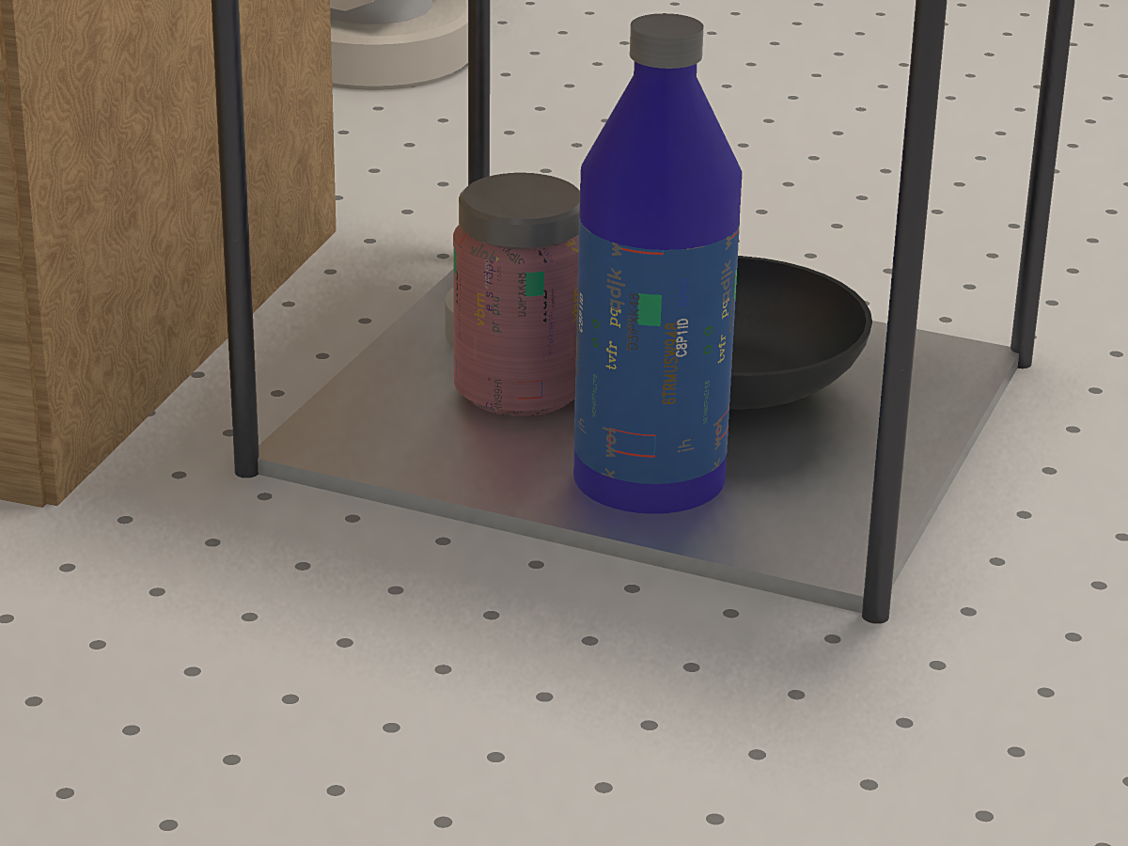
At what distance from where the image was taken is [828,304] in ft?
4.034

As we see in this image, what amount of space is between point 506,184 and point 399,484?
151mm

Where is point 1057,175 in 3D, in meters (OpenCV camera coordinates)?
(0.288, -0.144, 1.466)

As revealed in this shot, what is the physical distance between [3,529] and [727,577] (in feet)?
1.029

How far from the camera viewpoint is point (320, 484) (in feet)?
3.693

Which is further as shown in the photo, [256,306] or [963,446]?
[256,306]

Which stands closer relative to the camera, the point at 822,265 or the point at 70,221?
the point at 70,221

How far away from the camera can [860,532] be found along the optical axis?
3.561 ft

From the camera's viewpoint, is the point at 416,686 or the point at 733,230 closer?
the point at 416,686

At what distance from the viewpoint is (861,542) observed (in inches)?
42.43

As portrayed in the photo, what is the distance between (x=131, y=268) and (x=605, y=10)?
2.120ft

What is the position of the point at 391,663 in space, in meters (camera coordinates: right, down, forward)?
(-0.069, 0.096, 1.004)

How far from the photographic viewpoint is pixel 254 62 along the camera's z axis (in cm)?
123.4

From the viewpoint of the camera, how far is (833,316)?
122.5cm

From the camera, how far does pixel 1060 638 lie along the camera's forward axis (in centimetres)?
102.9

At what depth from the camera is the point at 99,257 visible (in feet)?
3.636

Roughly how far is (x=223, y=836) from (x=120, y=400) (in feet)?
1.003
